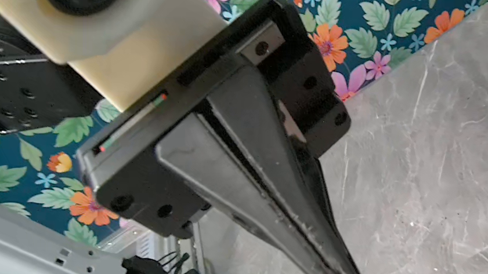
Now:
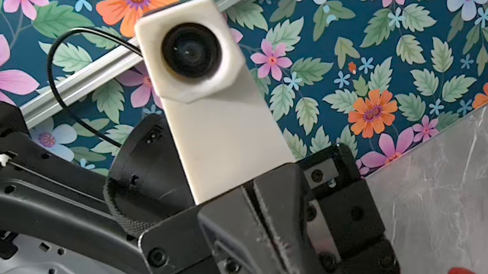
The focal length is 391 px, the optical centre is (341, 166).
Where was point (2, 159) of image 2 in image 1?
moved
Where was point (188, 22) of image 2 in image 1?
moved
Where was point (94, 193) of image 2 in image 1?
moved
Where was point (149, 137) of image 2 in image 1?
moved
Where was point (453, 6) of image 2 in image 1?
out of view
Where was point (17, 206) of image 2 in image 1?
moved
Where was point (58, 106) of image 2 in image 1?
out of view
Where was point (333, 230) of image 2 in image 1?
moved
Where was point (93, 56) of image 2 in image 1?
out of view
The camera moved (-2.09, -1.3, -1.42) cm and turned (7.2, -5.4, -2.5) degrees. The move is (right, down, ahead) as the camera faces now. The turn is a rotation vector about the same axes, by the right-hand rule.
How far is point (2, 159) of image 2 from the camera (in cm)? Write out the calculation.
In image 1: it moved, so can't triangulate
Depth ≈ 29.3 cm
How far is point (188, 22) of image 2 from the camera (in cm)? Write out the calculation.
In image 1: it moved, so can't triangulate
Depth ≈ 14.6 cm
